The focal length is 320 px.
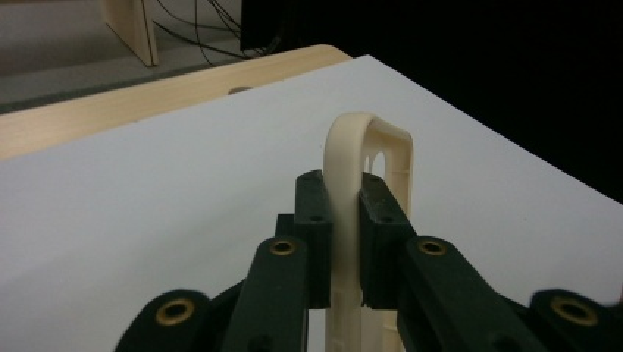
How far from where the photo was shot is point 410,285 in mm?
69

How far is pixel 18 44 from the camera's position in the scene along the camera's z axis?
1.50 metres

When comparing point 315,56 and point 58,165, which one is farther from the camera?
point 315,56

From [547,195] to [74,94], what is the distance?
164.1 centimetres

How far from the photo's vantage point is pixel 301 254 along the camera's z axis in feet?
0.23

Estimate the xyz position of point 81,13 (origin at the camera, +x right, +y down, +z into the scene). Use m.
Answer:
(-1.319, -0.934, 1.816)

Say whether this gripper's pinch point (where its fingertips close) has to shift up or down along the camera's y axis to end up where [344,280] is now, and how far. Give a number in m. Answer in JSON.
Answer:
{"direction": "down", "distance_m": 0.023}

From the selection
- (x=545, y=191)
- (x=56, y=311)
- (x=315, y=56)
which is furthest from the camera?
(x=315, y=56)

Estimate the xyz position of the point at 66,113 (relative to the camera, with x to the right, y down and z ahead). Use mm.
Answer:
(-273, -70, 353)

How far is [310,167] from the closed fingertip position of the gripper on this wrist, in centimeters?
22.3

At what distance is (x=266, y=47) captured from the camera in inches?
58.01

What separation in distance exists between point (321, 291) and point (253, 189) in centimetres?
22.7

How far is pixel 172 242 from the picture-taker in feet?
0.81

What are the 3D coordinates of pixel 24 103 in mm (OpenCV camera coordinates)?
(-1131, -287, 1247)

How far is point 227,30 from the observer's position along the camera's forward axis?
1.97 m

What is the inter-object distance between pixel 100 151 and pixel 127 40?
5.579 feet

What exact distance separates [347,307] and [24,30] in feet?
7.29

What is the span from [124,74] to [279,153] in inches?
59.48

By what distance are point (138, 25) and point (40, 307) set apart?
1.60 meters

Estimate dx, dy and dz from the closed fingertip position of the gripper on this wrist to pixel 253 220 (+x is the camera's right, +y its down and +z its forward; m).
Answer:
(-0.059, 0.031, 0.163)

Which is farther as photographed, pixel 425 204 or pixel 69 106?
pixel 69 106

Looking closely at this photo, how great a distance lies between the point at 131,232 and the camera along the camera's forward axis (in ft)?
0.81

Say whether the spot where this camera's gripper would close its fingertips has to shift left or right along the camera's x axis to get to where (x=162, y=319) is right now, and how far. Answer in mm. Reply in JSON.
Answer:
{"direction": "left", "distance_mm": 35}

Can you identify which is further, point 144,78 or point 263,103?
point 144,78

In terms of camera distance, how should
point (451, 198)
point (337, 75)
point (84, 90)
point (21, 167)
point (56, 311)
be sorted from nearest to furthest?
1. point (56, 311)
2. point (21, 167)
3. point (451, 198)
4. point (337, 75)
5. point (84, 90)

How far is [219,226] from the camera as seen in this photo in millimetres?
266

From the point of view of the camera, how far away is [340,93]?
0.45 m
